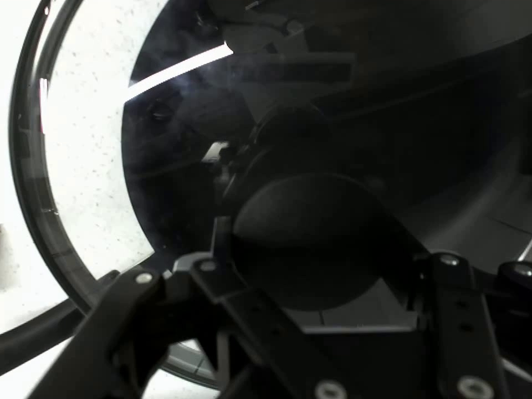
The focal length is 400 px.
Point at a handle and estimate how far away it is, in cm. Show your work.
Position in the image: (15, 341)
Edges: (9, 331), (23, 362)
Size in pixels = sqrt((23 - 9)**2 + (362 - 331)**2) = 34 px
Actual size ~ 2.5 cm
Distance from the camera = focal length * actual size / size in pixels = 400 * 2.5 / 34 = 29.4 cm
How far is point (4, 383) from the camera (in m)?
0.428
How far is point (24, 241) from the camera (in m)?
0.349
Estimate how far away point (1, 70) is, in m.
0.286
